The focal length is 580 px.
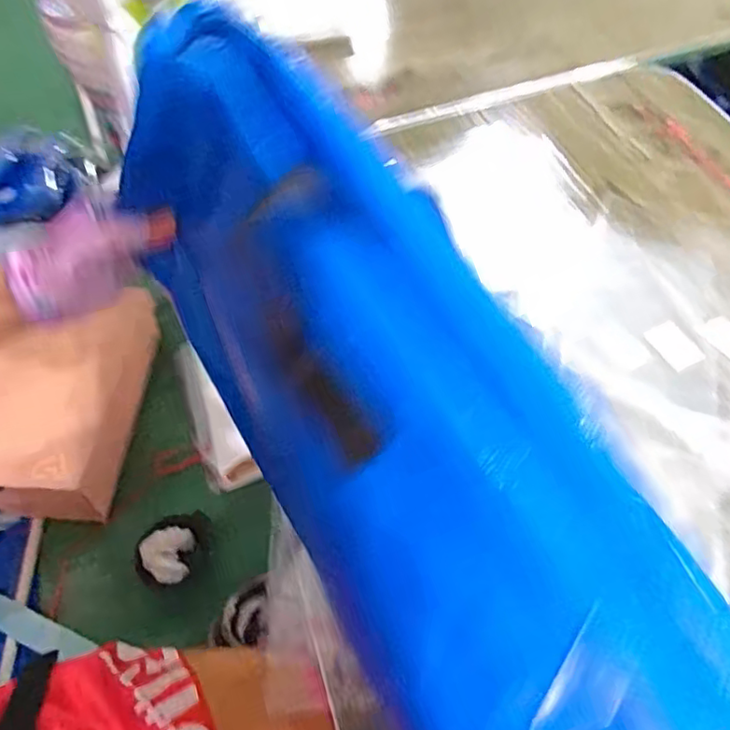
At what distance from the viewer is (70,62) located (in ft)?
3.643

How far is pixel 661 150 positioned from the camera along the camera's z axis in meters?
0.647

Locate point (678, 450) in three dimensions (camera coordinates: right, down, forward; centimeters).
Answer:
(24.2, 6.6, 44.7)

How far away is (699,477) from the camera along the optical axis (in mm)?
434

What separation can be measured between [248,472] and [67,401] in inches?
12.03

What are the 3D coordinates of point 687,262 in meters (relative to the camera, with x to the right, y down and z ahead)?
(0.310, -0.098, 0.556)

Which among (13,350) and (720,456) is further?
(13,350)

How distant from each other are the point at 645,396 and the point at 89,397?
794 millimetres

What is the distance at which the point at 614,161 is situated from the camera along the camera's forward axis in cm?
62.7

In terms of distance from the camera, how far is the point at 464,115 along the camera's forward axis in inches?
28.31

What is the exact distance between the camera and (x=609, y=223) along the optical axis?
591 mm

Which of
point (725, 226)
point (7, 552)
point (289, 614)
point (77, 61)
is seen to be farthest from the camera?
point (77, 61)

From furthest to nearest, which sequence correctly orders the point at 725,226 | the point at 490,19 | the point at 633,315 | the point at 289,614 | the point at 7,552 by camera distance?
the point at 7,552, the point at 490,19, the point at 725,226, the point at 633,315, the point at 289,614

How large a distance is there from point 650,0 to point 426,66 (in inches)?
13.67

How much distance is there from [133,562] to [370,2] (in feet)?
3.302

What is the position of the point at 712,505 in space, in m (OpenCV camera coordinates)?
(0.253, 0.102, 0.422)

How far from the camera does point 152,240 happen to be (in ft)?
1.224

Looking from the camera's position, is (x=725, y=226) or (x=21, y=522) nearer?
(x=725, y=226)

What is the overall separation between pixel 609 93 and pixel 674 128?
88 mm

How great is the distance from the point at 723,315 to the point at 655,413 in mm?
128

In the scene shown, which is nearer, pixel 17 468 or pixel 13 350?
pixel 17 468

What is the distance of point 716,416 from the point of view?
46.3 cm

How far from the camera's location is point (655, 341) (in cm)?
50.6
